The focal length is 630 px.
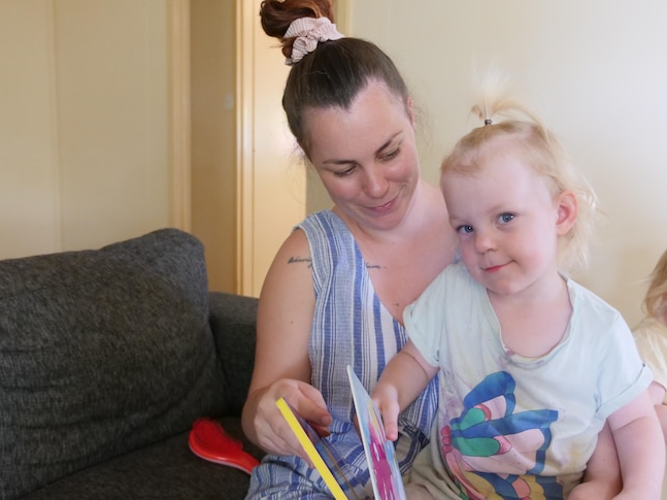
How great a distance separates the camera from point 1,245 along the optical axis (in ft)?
11.9

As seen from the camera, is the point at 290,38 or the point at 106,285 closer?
the point at 290,38

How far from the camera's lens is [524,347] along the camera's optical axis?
96 cm

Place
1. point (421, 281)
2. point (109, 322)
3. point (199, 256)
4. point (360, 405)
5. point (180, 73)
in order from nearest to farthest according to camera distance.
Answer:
point (360, 405)
point (421, 281)
point (109, 322)
point (199, 256)
point (180, 73)

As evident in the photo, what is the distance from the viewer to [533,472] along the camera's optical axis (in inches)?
38.2

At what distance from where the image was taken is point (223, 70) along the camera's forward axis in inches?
157

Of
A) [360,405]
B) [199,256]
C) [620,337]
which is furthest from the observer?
[199,256]

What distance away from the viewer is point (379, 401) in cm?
97

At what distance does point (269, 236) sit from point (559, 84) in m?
2.71

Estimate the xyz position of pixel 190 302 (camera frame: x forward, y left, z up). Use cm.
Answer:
(182, 41, -15)

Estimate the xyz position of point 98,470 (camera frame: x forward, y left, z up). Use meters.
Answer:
(1.57, 0.58, -0.54)

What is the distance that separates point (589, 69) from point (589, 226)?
3.21 feet

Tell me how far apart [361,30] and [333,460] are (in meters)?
1.77

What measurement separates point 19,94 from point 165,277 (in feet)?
8.32

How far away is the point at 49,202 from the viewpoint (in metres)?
3.92

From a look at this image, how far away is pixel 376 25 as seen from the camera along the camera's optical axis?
2.29m

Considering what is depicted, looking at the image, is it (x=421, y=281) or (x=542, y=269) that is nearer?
(x=542, y=269)

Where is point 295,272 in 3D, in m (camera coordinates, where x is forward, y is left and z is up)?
(1.21, 0.07, -0.04)

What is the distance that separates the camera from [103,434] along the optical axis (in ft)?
5.24

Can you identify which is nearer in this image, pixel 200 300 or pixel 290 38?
pixel 290 38

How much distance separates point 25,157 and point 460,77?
2.80 m

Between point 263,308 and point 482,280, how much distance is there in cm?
47

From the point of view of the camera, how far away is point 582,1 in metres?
1.79
